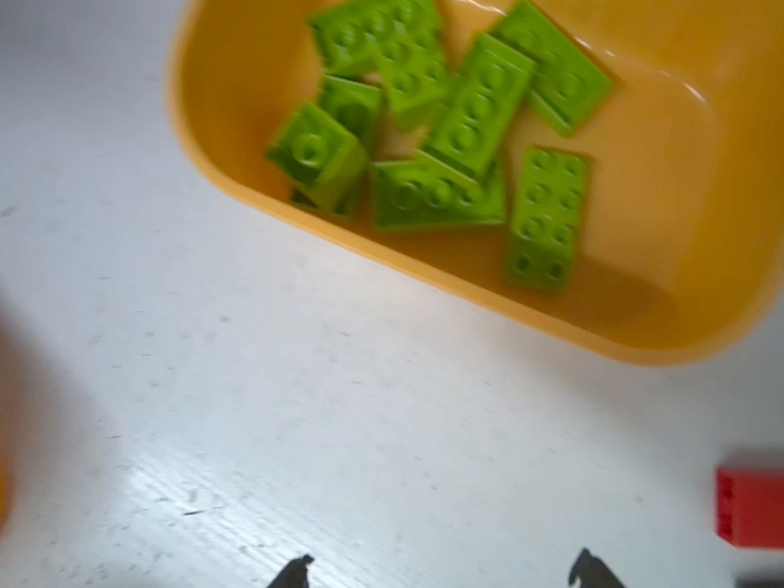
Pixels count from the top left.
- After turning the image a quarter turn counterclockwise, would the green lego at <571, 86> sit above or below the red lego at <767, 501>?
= below
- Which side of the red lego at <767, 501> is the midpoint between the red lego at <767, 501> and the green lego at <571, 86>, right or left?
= left
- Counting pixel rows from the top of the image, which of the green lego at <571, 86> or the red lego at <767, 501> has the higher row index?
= the red lego
